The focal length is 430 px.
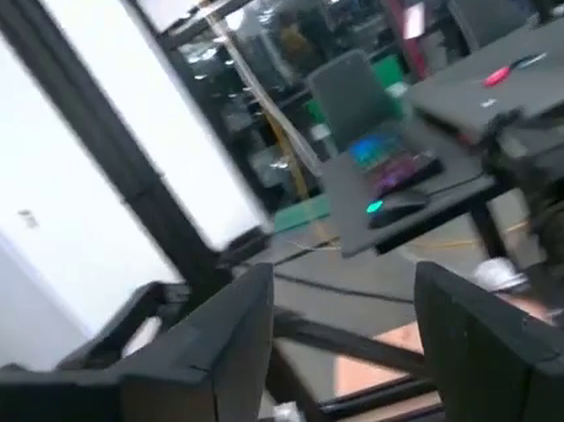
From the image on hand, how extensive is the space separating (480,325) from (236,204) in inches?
141.61

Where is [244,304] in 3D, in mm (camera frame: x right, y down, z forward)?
(-7, 17, 80)

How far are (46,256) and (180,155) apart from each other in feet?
3.902

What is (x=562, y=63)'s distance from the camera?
0.831 metres

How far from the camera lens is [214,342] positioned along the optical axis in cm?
6.6

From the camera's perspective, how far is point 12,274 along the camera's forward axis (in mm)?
2606

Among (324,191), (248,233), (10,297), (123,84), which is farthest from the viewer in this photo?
(248,233)

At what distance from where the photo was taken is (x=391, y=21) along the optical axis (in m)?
3.162

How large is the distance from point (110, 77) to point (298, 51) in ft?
4.587

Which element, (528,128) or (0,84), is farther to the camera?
(0,84)

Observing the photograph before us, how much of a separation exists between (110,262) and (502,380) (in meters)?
3.123

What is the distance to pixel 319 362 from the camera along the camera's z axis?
64.4cm

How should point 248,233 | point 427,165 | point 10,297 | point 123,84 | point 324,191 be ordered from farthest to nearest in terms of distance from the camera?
point 248,233, point 123,84, point 10,297, point 324,191, point 427,165

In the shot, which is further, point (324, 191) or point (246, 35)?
point (246, 35)

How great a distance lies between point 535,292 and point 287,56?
309.8 centimetres

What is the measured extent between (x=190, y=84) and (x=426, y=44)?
6.132ft

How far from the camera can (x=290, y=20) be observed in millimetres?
3246

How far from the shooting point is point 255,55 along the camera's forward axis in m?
3.362

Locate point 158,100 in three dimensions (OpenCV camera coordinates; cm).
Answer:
(-93.0, -83.7, 329.2)

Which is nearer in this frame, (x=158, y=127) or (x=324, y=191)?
(x=324, y=191)

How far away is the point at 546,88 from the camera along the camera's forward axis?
779mm

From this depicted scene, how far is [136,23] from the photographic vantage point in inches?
128.17

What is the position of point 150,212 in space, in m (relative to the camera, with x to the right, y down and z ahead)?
(-0.124, 0.001, 0.416)
